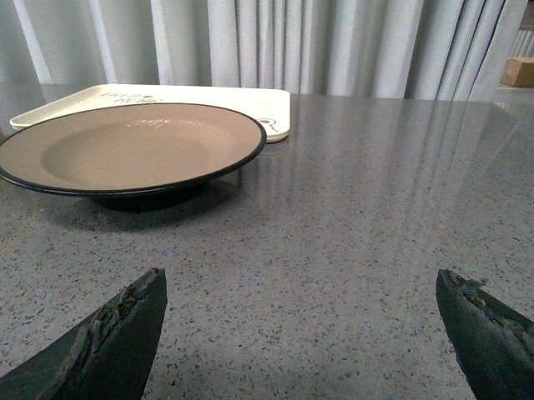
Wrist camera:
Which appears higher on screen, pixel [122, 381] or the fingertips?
the fingertips
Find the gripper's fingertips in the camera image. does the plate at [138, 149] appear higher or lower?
higher
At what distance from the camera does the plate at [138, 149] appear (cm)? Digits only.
33.1
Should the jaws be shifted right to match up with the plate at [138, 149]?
no
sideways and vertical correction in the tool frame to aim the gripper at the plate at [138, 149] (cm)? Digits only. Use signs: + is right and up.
[-13.8, -4.9]
